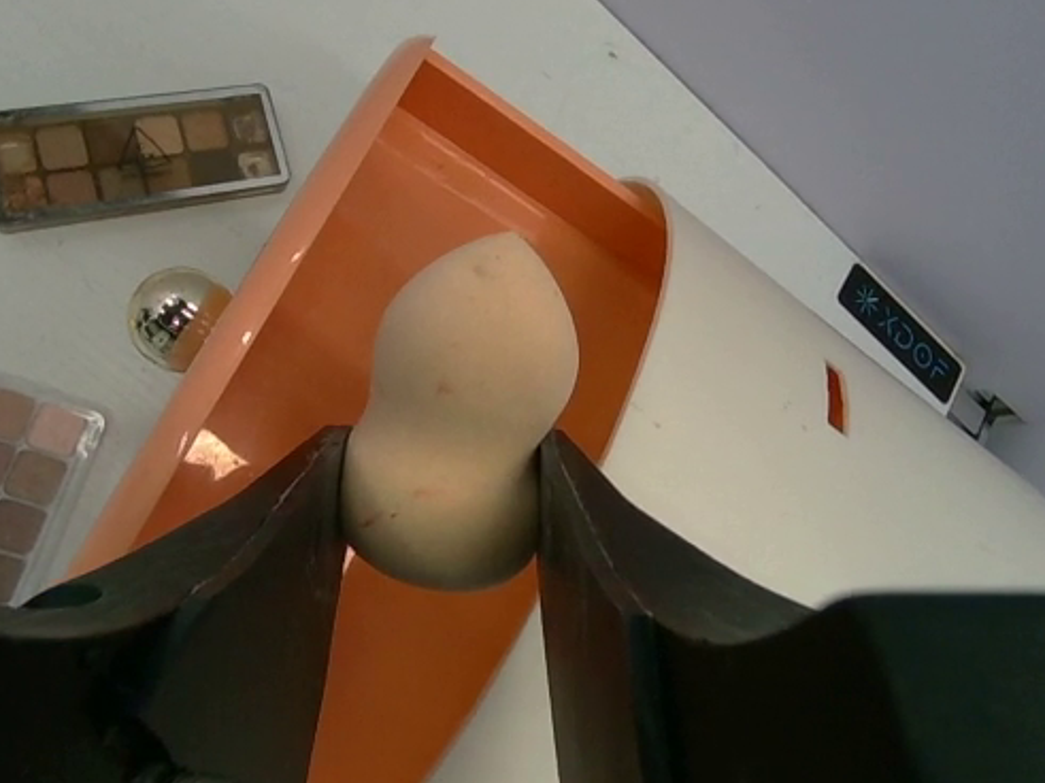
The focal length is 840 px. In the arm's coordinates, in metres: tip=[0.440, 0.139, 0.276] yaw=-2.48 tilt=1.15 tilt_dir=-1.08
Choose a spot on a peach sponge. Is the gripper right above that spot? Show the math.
Peach sponge: pixel (467, 330)
Spot straight below the gripper: (442, 445)
Offset right in the image: about -0.007 m, ignoring height (the point only appears right of the landing spot because of the viewpoint)
Offset up in the image: about 0.014 m
Image right, in the arm's axes = (cos(yaw), sin(yaw)) = (cos(-2.48), sin(-2.48)) = (-0.789, -0.614)
Image up, in the arm's axes = (-sin(yaw), cos(yaw)) = (0.614, -0.789)
Move = offset right * image right + offset up * image up = -0.007 * (-0.789, -0.614) + 0.014 * (0.614, -0.789) = (0.014, -0.007) m
Goal = tip + move = (0.440, 0.139) + (0.014, -0.007) = (0.454, 0.132) m
Distance to move = sqrt(0.014^2 + (-0.007)^2) = 0.016 m
Lined up (within 0.02 m)? 0.016 < 0.02, so yes
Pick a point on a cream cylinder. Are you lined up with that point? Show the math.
Cream cylinder: pixel (797, 447)
Spot straight below the gripper: (442, 445)
Offset right in the image: about 0.086 m
Offset up in the image: about 0.005 m
Image right, in the arm's axes = (cos(yaw), sin(yaw)) = (cos(-2.48), sin(-2.48)) = (-0.789, -0.614)
Image up, in the arm's axes = (-sin(yaw), cos(yaw)) = (0.614, -0.789)
Move = offset right * image right + offset up * image up = 0.086 * (-0.789, -0.614) + 0.005 * (0.614, -0.789) = (-0.065, -0.057) m
Goal = tip + move = (0.440, 0.139) + (-0.065, -0.057) = (0.375, 0.082) m
Distance to move = sqrt((-0.065)^2 + (-0.057)^2) = 0.086 m
Lined up (within 0.02 m)? 0.086 >= 0.02, so no
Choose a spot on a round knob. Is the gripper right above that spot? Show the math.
Round knob: pixel (179, 315)
Spot straight below the gripper: (442, 445)
Offset right in the image: about -0.046 m
Offset up in the image: about 0.030 m
Image right, in the arm's axes = (cos(yaw), sin(yaw)) = (cos(-2.48), sin(-2.48)) = (-0.789, -0.614)
Image up, in the arm's axes = (-sin(yaw), cos(yaw)) = (0.614, -0.789)
Move = offset right * image right + offset up * image up = -0.046 * (-0.789, -0.614) + 0.030 * (0.614, -0.789) = (0.055, 0.005) m
Goal = tip + move = (0.440, 0.139) + (0.055, 0.005) = (0.495, 0.144) m
Distance to move = sqrt(0.055^2 + 0.005^2) = 0.055 m
Lined up (within 0.02 m)? 0.055 >= 0.02, so no
